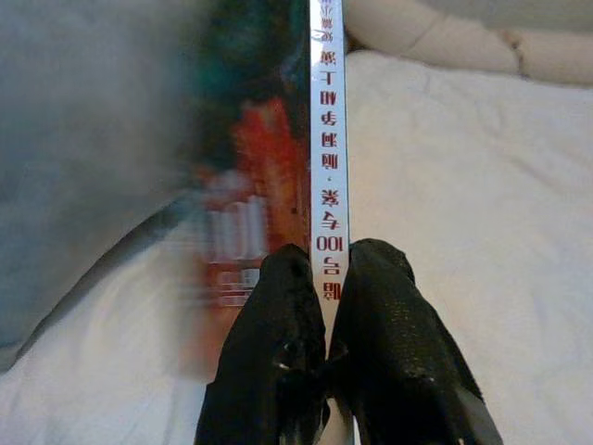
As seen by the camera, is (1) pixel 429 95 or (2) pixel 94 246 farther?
(1) pixel 429 95

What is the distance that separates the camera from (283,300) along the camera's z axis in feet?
0.225

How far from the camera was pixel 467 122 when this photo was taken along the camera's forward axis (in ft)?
2.231

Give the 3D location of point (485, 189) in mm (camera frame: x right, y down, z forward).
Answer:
(253, -39, 501)

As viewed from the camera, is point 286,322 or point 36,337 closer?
point 286,322

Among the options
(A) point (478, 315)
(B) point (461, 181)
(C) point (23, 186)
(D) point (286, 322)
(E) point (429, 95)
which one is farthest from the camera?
(E) point (429, 95)

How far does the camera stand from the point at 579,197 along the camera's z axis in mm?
496

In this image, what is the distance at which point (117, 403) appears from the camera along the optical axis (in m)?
0.265

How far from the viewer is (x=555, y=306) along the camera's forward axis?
34.4cm

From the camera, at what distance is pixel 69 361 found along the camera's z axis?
286 mm

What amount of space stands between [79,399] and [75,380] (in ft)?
0.047

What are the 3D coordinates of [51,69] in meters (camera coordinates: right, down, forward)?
(-0.182, -0.111, 0.279)

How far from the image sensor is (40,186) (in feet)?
0.858

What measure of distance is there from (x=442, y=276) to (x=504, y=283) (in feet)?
0.198

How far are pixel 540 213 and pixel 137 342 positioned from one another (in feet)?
1.541

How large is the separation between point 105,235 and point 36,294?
0.063 m

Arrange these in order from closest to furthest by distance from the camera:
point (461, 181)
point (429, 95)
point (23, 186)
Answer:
point (23, 186)
point (461, 181)
point (429, 95)

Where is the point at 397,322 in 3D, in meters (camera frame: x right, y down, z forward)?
(0.017, 0.018, 0.064)

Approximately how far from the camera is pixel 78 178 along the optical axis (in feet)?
0.915

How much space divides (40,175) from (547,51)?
1122 millimetres

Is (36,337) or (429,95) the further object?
(429,95)

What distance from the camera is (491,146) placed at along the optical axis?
0.604m

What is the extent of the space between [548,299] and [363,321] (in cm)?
36.4
